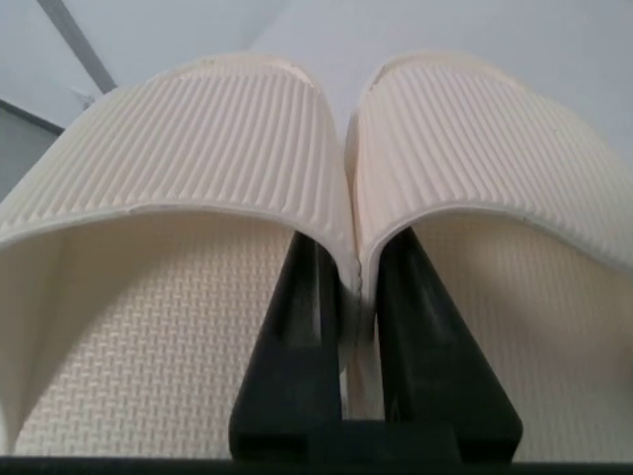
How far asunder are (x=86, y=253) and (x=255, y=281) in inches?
2.77

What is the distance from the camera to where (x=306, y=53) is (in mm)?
397

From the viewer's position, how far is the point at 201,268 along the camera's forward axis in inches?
7.85

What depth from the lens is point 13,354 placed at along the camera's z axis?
0.156 m

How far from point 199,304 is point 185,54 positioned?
1.664 feet

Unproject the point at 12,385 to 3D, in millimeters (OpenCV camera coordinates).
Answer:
(-106, 52, 150)

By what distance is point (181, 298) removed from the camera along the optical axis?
0.633 ft

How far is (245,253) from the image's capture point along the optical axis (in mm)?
202

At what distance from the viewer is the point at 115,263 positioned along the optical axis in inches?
7.24

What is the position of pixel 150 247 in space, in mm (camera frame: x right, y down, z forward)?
(-76, 5, 197)

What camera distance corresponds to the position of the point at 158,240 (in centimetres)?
19.8

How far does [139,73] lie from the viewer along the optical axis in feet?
2.253

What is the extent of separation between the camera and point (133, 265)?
7.66 inches

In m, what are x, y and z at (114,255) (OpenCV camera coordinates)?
(-0.086, 0.008, 0.184)
